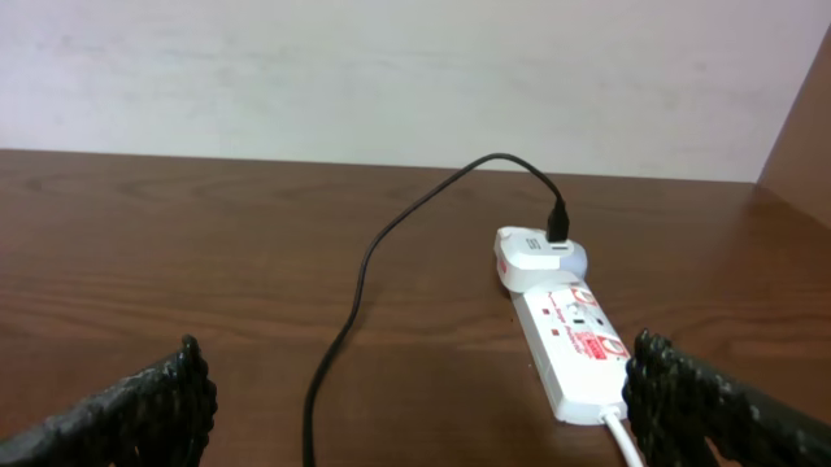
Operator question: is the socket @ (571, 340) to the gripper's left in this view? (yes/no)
No
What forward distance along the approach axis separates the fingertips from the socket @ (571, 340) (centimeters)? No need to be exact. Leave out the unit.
16
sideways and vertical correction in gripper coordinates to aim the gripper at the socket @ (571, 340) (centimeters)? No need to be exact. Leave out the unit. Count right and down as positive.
[11, 12]
